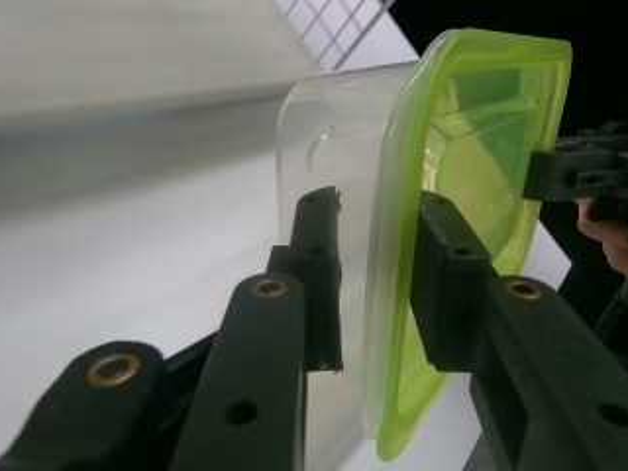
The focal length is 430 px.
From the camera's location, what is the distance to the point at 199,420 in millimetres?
51

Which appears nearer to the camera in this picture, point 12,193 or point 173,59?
point 12,193

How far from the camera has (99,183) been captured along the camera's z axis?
22.9 centimetres

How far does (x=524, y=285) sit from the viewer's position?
77 millimetres

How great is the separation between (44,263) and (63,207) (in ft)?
0.102

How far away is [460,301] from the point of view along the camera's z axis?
0.269 feet

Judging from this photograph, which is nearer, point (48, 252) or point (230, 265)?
point (48, 252)

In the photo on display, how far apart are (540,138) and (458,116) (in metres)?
0.052

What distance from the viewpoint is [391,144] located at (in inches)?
3.57

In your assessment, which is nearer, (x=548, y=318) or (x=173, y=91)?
(x=548, y=318)

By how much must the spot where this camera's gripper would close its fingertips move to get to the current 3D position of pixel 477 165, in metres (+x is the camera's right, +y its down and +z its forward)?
(0.060, -0.026, 0.076)

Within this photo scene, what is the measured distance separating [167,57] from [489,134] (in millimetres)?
204

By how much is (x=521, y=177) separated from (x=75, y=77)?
0.233m

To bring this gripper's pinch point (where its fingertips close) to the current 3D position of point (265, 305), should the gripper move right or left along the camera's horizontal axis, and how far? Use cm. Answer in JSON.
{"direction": "left", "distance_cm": 2.0}

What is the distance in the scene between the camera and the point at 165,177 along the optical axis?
253 mm

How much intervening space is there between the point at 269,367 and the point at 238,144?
25.6 cm

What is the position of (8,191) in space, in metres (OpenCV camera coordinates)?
(-0.139, -0.020, 0.204)

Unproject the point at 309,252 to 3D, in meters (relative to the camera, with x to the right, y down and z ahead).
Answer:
(-0.001, 0.003, 0.086)

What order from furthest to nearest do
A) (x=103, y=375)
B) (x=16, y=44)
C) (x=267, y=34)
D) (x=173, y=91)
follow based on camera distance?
1. (x=267, y=34)
2. (x=173, y=91)
3. (x=16, y=44)
4. (x=103, y=375)

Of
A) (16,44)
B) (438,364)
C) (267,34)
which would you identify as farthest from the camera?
(267,34)

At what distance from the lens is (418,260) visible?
0.095 m

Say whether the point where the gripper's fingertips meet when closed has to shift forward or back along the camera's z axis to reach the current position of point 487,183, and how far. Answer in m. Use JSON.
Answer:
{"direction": "forward", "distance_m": 0.080}

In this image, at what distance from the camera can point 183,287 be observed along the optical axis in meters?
0.228

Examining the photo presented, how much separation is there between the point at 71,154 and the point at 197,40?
0.123 metres

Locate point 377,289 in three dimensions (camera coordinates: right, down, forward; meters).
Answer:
(0.015, 0.013, 0.099)

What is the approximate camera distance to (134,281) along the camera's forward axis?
215mm

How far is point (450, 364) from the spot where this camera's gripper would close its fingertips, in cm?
4.1
